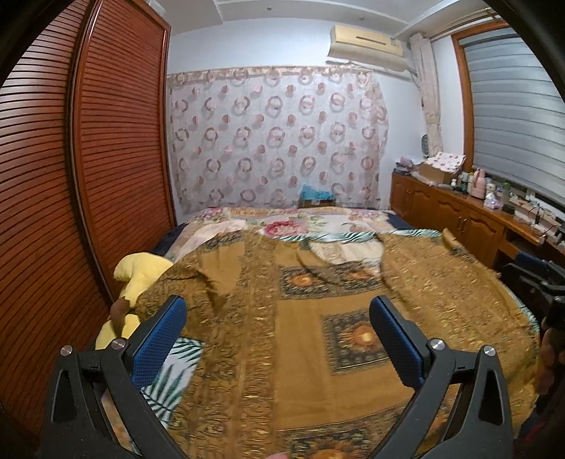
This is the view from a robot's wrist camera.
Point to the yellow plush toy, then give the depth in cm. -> (141,272), 45.3 centimetres
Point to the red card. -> I don't see a red card.
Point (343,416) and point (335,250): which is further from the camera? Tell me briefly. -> Farther: point (335,250)
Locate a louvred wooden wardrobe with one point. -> (117,141)
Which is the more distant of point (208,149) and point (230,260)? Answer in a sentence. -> Point (208,149), it's more distant.
